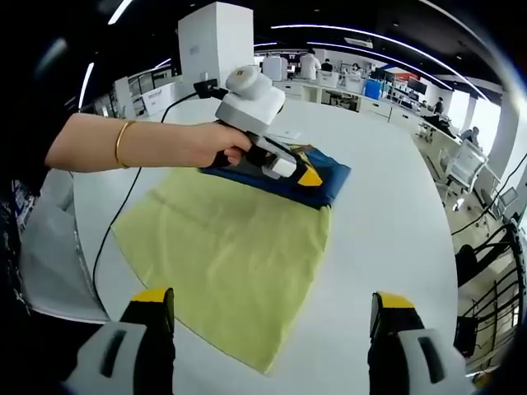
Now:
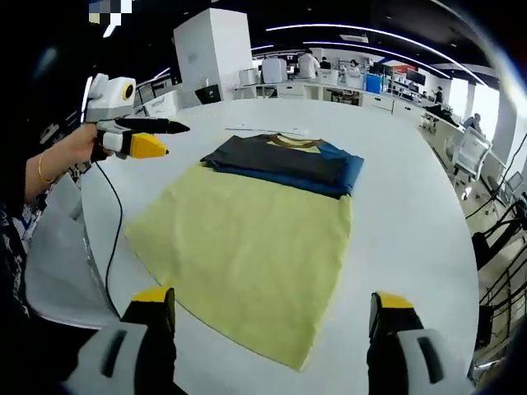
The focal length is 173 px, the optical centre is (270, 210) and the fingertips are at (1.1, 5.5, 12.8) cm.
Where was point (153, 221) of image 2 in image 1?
[139, 220]
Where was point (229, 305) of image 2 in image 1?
[204, 307]
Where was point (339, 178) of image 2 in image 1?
[322, 188]
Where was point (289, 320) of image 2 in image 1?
[258, 326]
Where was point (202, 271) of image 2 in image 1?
[181, 272]
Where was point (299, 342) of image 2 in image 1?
[265, 347]
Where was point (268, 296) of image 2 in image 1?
[241, 301]
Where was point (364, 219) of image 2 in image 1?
[342, 231]
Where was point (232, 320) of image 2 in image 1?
[206, 321]
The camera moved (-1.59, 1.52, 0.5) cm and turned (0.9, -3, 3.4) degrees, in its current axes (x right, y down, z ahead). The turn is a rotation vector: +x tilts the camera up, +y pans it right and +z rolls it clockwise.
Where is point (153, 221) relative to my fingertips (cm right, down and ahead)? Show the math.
In image 1: (139, 220)
Lens distortion: too large to triangulate
Depth ~ 26.2 cm
Right of the camera ~ -21.1 cm
Down from the camera ~ 1.9 cm
Offset = (right, down, depth) - fingertips = (-21.1, 1.9, 26.2) - (1.1, 5.5, 12.8) = (-22.2, -3.6, 13.4) cm
Between the fingers? no
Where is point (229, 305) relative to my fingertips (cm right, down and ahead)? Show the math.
In image 1: (204, 307)
Lens distortion: too large to triangulate
Depth ~ 16.0 cm
Right of the camera ~ -4.3 cm
Down from the camera ~ 10.0 cm
Offset = (right, down, depth) - fingertips = (-4.3, 10.0, 16.0) - (1.1, 5.5, 12.8) = (-5.4, 4.5, 3.2) cm
Between the fingers? no
